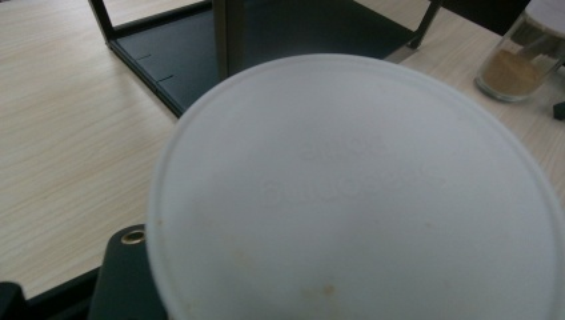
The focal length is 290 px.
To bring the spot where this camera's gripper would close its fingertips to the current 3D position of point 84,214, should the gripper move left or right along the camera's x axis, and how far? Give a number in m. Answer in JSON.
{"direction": "left", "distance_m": 0.150}

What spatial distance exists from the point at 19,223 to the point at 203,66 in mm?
206

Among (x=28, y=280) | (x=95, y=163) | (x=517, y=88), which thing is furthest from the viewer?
(x=517, y=88)

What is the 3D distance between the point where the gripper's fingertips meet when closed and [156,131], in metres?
0.189

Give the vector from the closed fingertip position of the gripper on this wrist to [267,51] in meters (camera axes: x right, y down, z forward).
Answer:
(-0.028, -0.136, 0.226)

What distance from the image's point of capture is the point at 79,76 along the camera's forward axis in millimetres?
283

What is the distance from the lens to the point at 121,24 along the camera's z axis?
0.322 m

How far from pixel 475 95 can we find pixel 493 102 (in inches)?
0.92

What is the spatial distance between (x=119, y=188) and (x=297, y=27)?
292 millimetres

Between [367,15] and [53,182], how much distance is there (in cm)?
42.6

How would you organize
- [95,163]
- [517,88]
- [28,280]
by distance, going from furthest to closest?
[517,88]
[95,163]
[28,280]

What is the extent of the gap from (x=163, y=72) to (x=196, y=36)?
2.91 inches

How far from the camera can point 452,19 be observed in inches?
17.92

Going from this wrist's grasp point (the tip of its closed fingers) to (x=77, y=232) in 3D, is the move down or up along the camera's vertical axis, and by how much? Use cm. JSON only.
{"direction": "down", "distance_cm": 4.2}

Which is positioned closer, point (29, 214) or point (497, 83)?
point (29, 214)

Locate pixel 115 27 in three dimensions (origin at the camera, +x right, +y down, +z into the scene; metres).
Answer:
(-0.185, -0.147, 0.317)

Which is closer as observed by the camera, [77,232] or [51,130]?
[77,232]

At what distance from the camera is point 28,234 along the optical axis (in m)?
0.191

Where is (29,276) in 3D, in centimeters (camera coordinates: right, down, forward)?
(-15.5, 7.1, 17.7)

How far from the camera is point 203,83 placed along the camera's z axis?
293mm

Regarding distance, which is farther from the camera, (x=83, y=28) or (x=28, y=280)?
(x=83, y=28)

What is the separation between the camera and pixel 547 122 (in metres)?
0.332

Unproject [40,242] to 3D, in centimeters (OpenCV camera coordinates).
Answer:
(-15.9, 5.4, 18.9)

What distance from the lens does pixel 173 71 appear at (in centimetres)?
29.8

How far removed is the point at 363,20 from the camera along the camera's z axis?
0.411 m

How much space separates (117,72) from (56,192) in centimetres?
14.0

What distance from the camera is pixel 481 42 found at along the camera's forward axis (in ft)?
1.376
